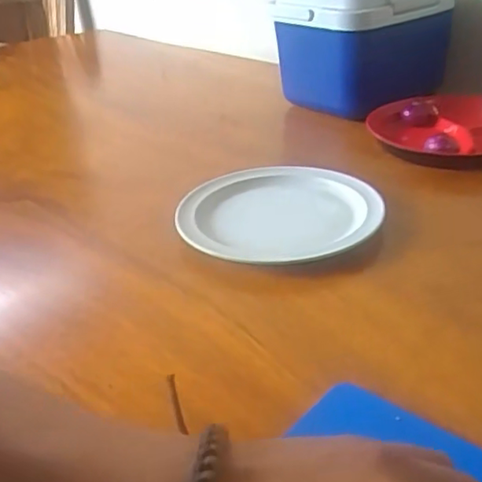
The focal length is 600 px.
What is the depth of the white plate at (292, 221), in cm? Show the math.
Edge pixels: (175, 215), (385, 215)
True span ≈ 22.7 cm
Span in pixels = 385 − 175 = 210 px
Distance from the camera = focal length × true span / span in pixels = 600 × 22.7 / 210 = 64.9 cm
